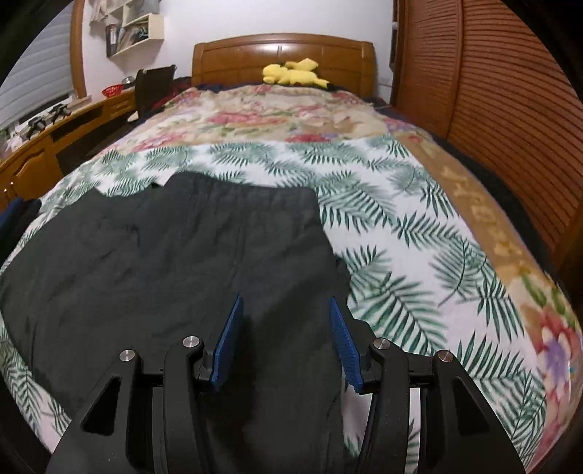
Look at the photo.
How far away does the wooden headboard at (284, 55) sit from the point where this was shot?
approx. 1.244 metres
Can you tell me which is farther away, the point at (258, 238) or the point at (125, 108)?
the point at (125, 108)
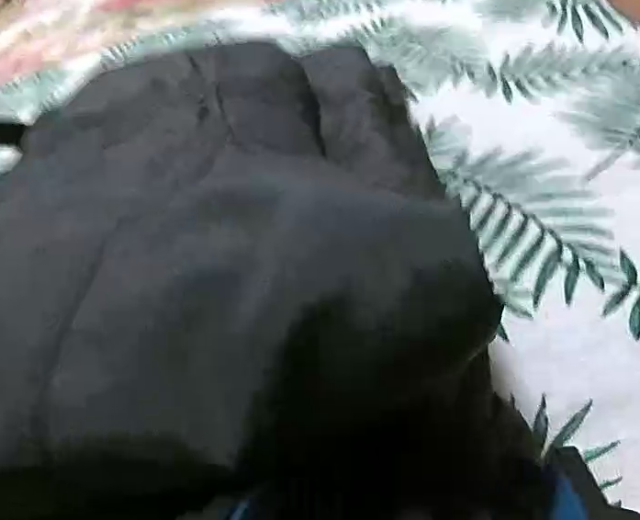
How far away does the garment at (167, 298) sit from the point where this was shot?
approx. 0.109 metres
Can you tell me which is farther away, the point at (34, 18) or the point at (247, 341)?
the point at (34, 18)
